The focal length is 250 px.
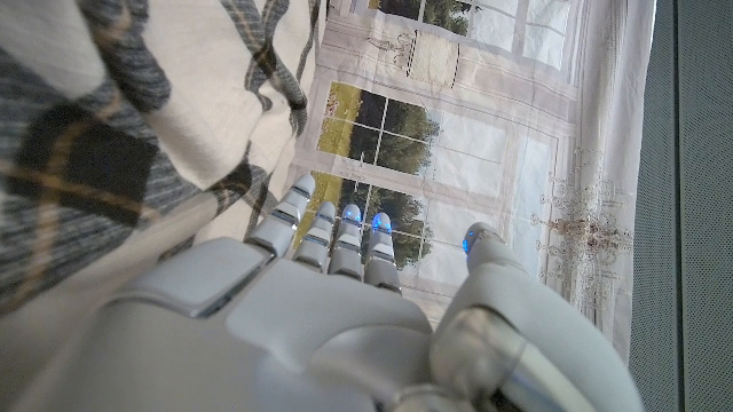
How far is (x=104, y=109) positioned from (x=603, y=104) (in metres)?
0.902

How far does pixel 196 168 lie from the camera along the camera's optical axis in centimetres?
15.8

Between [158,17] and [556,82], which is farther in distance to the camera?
[556,82]

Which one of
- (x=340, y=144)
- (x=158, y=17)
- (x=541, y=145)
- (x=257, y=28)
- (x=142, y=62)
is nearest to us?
(x=142, y=62)

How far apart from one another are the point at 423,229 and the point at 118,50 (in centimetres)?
49.6

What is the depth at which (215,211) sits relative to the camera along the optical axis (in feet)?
0.625

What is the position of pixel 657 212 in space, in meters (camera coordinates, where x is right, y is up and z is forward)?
(1.271, 0.009, 1.133)

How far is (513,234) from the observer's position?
1.881ft

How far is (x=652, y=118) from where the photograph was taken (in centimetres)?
122.9

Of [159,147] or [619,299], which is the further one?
[619,299]

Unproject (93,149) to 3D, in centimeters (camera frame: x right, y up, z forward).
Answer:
(-10.8, 2.3, 9.9)

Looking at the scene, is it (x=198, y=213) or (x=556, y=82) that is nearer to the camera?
(x=198, y=213)

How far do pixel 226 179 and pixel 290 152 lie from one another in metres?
0.281

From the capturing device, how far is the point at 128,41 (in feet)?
0.318

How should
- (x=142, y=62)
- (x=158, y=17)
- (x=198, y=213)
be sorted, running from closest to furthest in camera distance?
(x=142, y=62) < (x=158, y=17) < (x=198, y=213)

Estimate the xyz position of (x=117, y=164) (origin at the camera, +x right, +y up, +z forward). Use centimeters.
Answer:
(-10.6, 1.9, 10.6)

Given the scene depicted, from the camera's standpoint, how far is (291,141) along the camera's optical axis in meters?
0.467

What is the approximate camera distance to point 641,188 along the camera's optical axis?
120.0 cm

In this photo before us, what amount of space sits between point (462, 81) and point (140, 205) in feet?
2.093

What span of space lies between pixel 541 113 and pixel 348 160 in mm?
483

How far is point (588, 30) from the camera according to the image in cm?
67.2

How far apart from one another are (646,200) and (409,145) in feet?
4.379

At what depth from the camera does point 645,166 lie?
3.962 ft
